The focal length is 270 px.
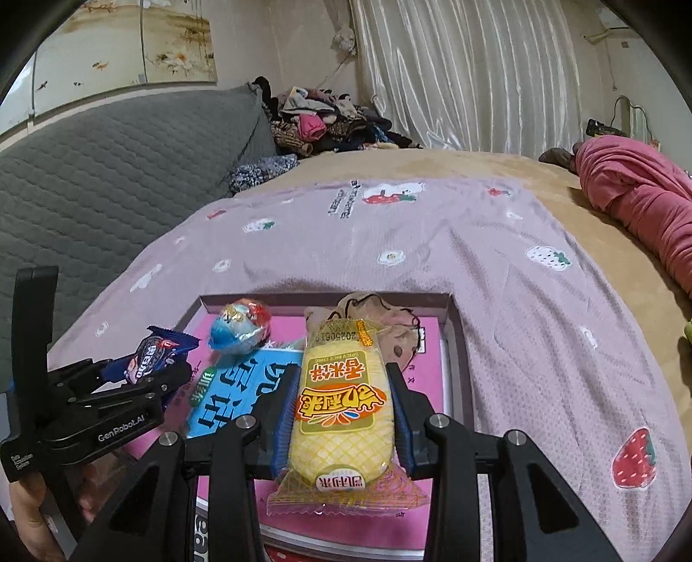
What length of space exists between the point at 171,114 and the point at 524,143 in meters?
2.662

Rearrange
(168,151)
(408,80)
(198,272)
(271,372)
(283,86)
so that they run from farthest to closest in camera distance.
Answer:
1. (283,86)
2. (408,80)
3. (168,151)
4. (198,272)
5. (271,372)

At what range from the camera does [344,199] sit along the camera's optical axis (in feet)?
1.860

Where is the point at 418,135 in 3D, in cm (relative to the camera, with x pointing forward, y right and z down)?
(180.9, 61.5, -137.1)

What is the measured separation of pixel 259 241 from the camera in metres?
0.451

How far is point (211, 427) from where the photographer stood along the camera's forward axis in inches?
7.82

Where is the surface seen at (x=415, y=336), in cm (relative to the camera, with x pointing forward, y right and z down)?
(22.4, 6.2, 3.0)

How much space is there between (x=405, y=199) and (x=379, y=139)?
137.2cm

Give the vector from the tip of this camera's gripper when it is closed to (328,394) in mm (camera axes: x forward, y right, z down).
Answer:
(-30, -7, -1)

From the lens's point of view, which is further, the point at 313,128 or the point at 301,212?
the point at 313,128

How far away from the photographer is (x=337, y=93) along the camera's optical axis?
1.840 metres

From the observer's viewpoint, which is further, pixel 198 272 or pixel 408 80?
pixel 408 80

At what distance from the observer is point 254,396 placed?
8.66 inches

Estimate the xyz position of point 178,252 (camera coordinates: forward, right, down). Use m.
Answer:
(0.495, -0.363, -0.109)

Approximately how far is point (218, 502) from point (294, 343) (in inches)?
8.72

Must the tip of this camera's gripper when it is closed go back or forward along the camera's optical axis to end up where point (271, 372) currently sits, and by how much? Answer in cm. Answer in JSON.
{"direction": "forward", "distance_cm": 10.9}

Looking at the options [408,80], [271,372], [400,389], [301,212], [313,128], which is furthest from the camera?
[408,80]

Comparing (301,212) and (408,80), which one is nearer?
(301,212)

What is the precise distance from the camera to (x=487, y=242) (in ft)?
1.110

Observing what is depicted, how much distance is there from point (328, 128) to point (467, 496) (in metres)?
1.757

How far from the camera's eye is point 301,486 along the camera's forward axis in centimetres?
8.2

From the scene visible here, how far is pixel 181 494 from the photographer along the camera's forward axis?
4.7 centimetres

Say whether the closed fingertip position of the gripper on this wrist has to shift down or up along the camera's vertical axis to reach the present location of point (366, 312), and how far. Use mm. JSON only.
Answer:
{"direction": "up", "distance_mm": 28}

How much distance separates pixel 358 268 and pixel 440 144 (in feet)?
6.607

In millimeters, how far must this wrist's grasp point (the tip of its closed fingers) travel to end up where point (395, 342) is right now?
85

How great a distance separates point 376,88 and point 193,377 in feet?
7.941

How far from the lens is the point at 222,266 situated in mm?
406
